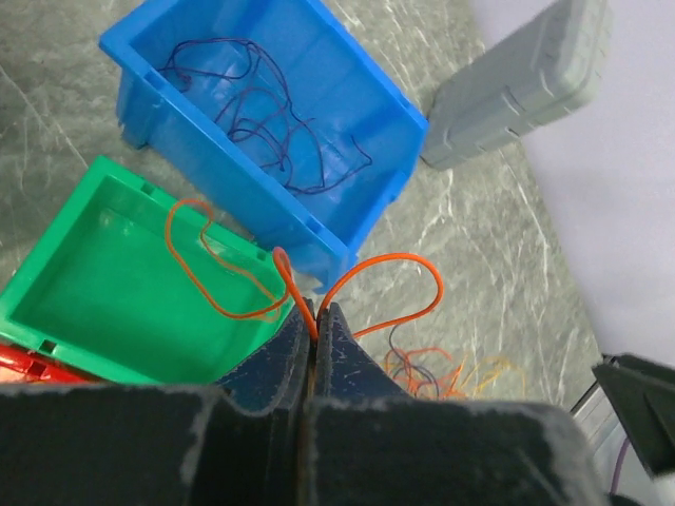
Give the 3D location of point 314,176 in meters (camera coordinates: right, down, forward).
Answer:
(-0.022, -0.076, 0.453)

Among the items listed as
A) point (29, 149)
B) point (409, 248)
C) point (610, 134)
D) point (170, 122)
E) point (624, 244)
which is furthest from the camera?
point (624, 244)

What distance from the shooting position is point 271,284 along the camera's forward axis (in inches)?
14.41

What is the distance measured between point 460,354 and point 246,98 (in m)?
0.36

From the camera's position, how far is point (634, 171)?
57.2cm

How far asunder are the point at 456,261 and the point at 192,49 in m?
0.36

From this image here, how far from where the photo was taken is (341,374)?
8.5cm

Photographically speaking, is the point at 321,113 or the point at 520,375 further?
the point at 520,375

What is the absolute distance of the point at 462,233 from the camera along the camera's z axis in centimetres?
55.1

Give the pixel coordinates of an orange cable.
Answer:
(291, 288)

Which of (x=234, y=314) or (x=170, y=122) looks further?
(x=234, y=314)

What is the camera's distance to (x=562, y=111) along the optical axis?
386mm

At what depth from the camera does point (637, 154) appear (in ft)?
1.84

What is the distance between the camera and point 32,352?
0.26m

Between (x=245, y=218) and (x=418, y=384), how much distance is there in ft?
0.85

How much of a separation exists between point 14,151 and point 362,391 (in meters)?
0.36

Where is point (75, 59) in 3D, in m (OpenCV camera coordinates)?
(-0.207, -0.153, 0.358)

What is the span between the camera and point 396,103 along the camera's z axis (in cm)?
37.7
